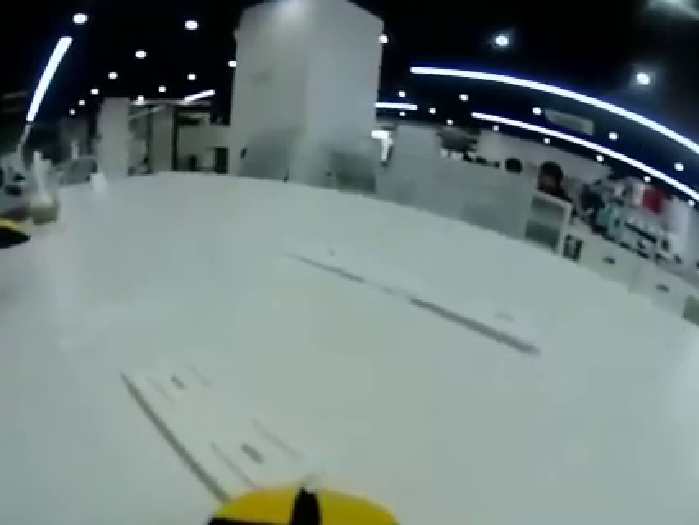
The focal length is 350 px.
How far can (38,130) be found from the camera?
313.8cm

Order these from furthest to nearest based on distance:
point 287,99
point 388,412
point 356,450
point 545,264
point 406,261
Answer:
point 287,99 > point 545,264 > point 406,261 > point 388,412 > point 356,450

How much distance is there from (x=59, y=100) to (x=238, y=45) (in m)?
2.962

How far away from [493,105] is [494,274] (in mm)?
5453

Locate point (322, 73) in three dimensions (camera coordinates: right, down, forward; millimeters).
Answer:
(-151, -1463, 2353)

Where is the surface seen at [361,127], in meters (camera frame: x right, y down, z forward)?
(0.134, -1.172, 2.822)

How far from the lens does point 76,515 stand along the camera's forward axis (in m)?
0.067

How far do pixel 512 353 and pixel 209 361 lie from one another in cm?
20.5

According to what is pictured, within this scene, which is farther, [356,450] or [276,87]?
[276,87]

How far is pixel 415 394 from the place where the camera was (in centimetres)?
17.1

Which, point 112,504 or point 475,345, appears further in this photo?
point 475,345

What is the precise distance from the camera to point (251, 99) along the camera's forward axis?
260.4 cm

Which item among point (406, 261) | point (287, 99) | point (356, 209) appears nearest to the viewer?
point (406, 261)

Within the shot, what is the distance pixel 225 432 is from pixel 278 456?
0.026 meters

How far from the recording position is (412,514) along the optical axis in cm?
10.2

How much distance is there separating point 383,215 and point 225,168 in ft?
8.740

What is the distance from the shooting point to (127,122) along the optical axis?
4095 millimetres

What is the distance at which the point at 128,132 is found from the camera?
4161mm

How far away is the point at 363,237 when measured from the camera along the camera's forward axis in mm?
464

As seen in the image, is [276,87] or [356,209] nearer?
[356,209]

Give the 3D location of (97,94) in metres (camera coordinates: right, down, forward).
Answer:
(-3.348, -2.620, 3.507)

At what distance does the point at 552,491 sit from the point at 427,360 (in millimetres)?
111

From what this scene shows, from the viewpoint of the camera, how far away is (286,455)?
0.398 ft
